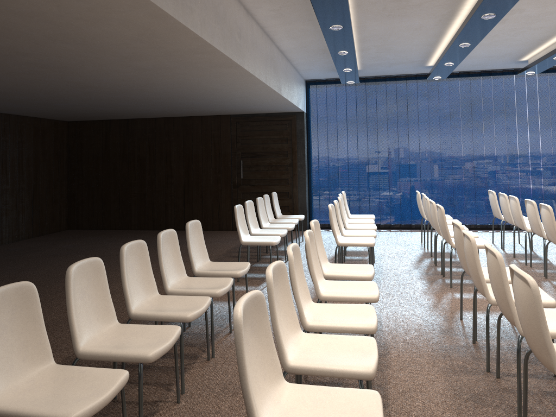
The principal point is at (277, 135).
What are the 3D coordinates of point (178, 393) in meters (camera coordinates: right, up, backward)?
(-0.60, -1.56, -2.87)

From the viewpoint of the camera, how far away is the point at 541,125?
918 centimetres

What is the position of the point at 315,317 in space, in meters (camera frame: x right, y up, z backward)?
(0.23, -1.15, -3.00)

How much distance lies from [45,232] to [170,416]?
848cm

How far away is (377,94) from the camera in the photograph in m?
9.81

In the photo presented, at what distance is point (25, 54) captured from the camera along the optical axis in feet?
14.2

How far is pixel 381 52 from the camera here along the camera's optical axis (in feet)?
25.2

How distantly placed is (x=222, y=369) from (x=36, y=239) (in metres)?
7.58

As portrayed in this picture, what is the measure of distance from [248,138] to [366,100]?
258 centimetres

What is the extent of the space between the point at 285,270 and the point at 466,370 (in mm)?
1586

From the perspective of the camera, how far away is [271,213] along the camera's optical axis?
7986 mm

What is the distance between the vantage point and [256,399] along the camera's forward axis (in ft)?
5.96

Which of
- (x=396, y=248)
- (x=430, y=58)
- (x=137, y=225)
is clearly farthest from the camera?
(x=137, y=225)

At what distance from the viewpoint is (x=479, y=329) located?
398 cm

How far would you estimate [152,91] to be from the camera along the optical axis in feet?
21.9

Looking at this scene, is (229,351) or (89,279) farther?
(229,351)

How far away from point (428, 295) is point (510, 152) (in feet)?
17.6

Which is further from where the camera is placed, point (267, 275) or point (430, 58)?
point (430, 58)

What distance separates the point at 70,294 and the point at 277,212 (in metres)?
6.04

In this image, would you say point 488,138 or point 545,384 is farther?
point 488,138

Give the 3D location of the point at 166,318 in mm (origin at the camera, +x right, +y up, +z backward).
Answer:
(-714, -1179, -3059)

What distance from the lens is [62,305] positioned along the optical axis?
4931 millimetres

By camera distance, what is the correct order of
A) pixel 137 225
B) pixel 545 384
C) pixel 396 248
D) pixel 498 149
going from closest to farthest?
pixel 545 384, pixel 396 248, pixel 498 149, pixel 137 225
